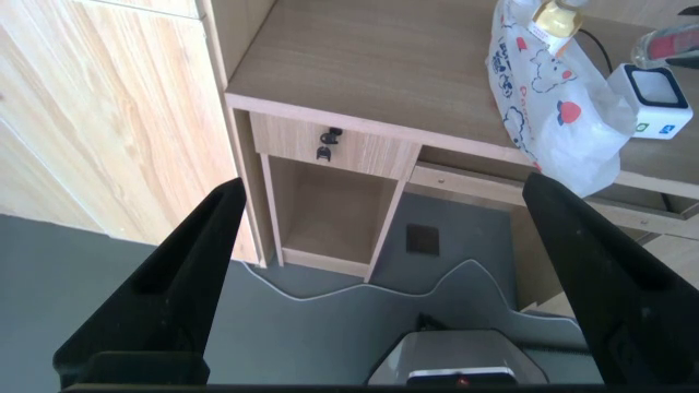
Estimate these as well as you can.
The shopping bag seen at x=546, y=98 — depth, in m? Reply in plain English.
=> In this image, the depth of the shopping bag seen at x=546, y=98 is roughly 0.445 meters.
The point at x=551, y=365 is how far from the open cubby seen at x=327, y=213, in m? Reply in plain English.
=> Straight-line distance, the open cubby seen at x=327, y=213 to the point at x=551, y=365: 0.789 meters.
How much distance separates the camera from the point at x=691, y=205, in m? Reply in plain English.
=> The range from the camera to the point at x=691, y=205 is 0.608 meters.
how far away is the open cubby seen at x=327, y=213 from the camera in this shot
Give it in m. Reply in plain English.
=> The distance between the lens and the open cubby seen at x=327, y=213 is 1.080 meters.
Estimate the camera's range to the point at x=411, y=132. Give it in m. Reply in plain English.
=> Along the camera's viewing axis, the point at x=411, y=132 is 0.530 meters out.
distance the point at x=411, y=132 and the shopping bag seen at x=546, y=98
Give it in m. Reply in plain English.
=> As the crow flies, the point at x=411, y=132 to the shopping bag seen at x=546, y=98 is 0.181 meters.
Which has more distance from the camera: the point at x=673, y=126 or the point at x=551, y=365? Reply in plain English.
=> Comparing the point at x=551, y=365 with the point at x=673, y=126, the object at greater depth is the point at x=551, y=365.
